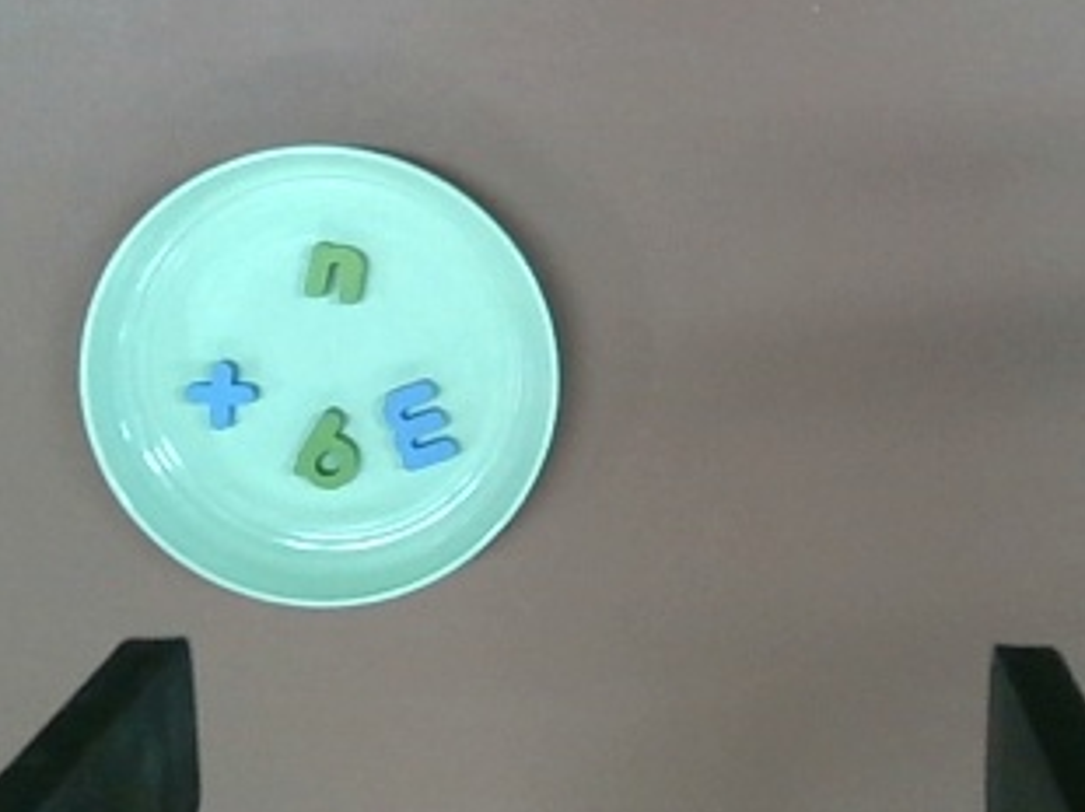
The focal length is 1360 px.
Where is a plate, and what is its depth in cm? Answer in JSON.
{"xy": [320, 337], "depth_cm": 59.0}
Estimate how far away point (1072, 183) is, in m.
0.611
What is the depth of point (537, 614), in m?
0.616
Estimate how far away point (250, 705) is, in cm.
61.1
